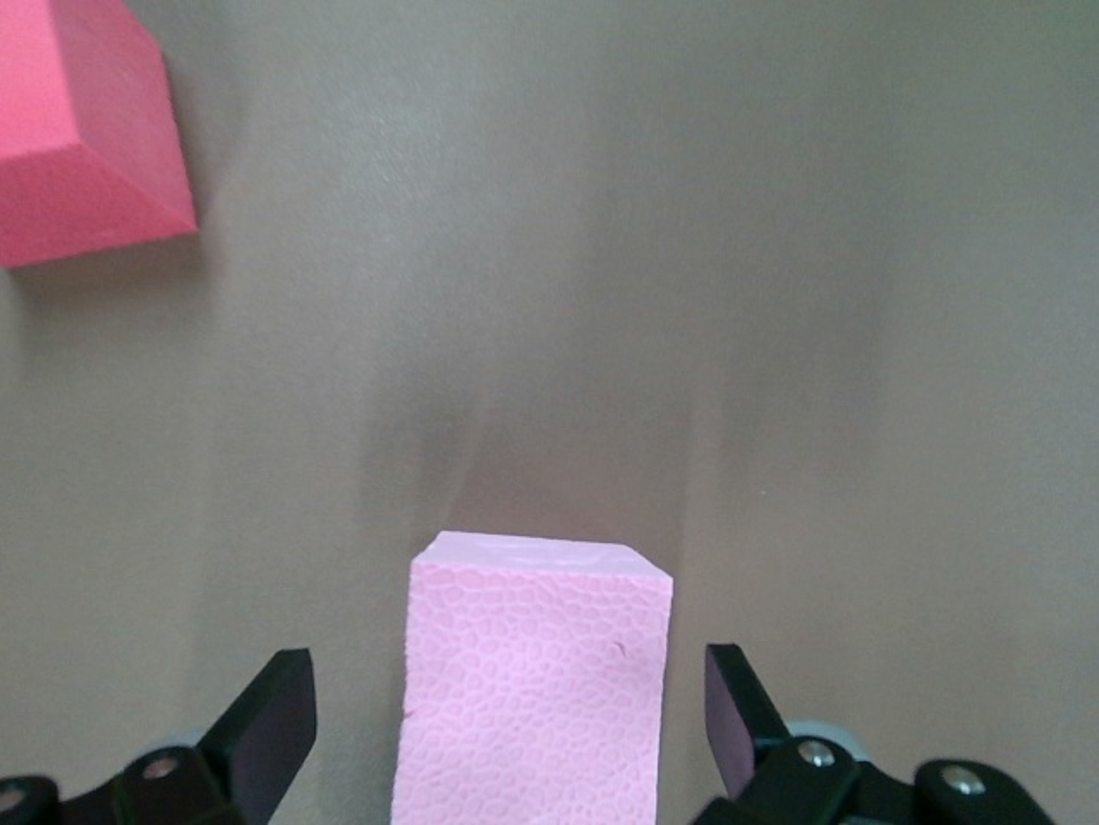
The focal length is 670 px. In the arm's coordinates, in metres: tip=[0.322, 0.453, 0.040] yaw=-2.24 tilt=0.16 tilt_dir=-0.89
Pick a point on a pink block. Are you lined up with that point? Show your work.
Pink block: at (536, 652)
Spot straight below the gripper: (509, 657)
Offset right in the image ≈ 0.006 m
Offset up in the image ≈ 0.006 m
Image right, in the arm's axes = (cos(yaw), sin(yaw)) = (cos(-2.24), sin(-2.24)) = (-0.620, -0.784)
Image up, in the arm's axes = (-sin(yaw), cos(yaw)) = (0.784, -0.620)
Move = offset right × image right + offset up × image up = 0.006 × (-0.620, -0.784) + 0.006 × (0.784, -0.620) = (0.001, -0.008) m
Target = tip + move = (0.322, 0.453) + (0.001, -0.008) = (0.323, 0.445) m
Distance to move = √(0.001² + (-0.008)²) = 0.008 m
Lined up (within 0.02 m)? 0.008 < 0.02, so yes
